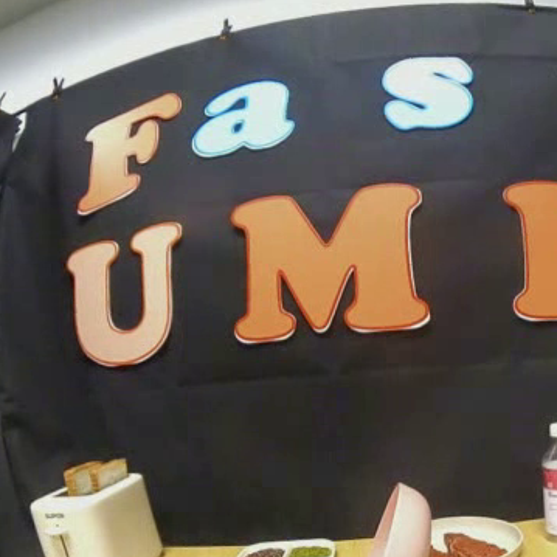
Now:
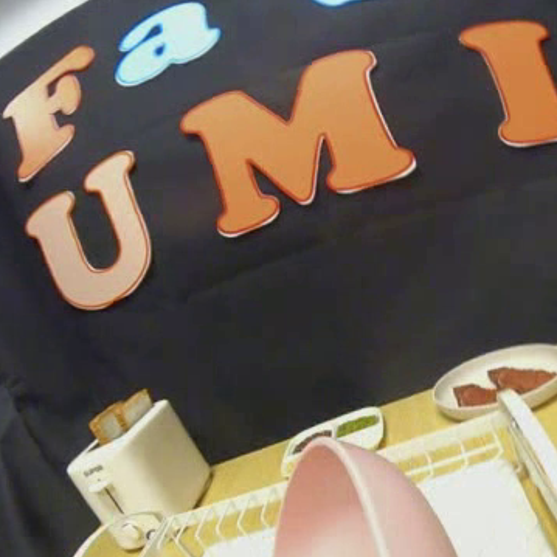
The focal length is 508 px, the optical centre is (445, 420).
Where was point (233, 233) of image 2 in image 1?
[246, 339]
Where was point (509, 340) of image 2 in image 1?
[471, 510]
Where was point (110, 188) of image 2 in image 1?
[152, 254]
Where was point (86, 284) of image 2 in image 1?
[102, 338]
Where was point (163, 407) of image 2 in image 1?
[136, 480]
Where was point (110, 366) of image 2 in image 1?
[101, 423]
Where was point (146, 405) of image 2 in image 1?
[121, 474]
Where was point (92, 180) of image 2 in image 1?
[138, 240]
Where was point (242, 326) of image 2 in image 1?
[231, 429]
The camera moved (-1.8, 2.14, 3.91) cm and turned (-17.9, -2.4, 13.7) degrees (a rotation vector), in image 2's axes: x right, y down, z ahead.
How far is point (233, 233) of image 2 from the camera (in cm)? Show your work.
Match in image 1: (246, 339)
Lens distortion: too large to triangulate
Depth by eye ~ 70.4 cm
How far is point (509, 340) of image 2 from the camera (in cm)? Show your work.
Match in image 1: (471, 510)
Lens distortion: too large to triangulate
Depth by eye ~ 81.7 cm
